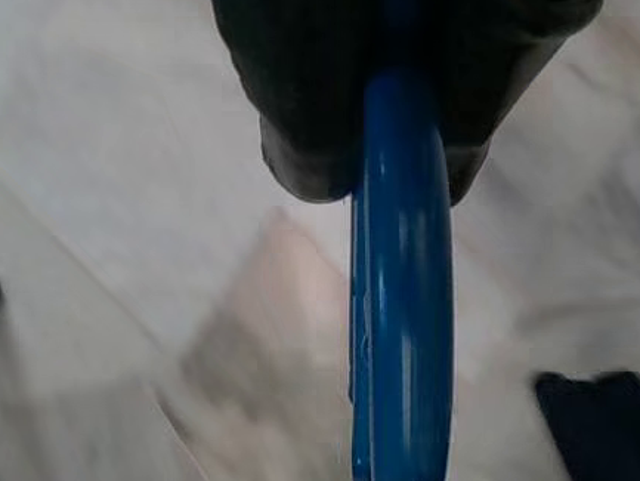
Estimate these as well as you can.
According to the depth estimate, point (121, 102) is 25.2 inches from the camera.
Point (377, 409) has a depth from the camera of 2.5 inches.
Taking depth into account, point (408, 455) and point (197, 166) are 23.5 inches apart.
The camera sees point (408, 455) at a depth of 2.4 inches.
